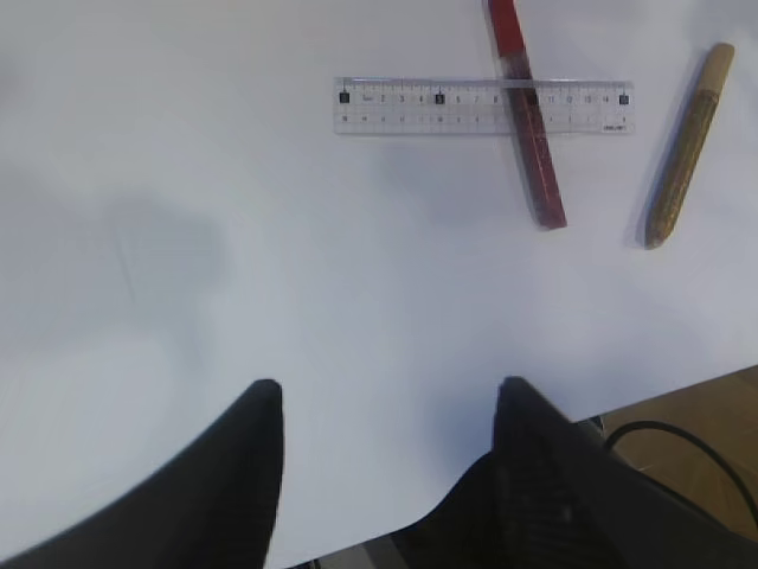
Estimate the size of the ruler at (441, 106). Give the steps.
Physical size ≈ 16.3 cm
Opposite edges: (334, 106), (634, 106)
Apparent size = 634 − 334 = 300 px
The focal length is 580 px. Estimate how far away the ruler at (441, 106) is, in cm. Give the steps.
Depth = focal length × physical size / apparent size = 580 × 16.3 / 300 = 31.5 cm
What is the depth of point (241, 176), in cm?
29.6
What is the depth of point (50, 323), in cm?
27.6
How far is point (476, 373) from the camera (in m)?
0.320
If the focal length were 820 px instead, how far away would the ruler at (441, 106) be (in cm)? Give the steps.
Depth = focal length × physical size / apparent size = 820 × 16.3 / 300 = 44.6 cm
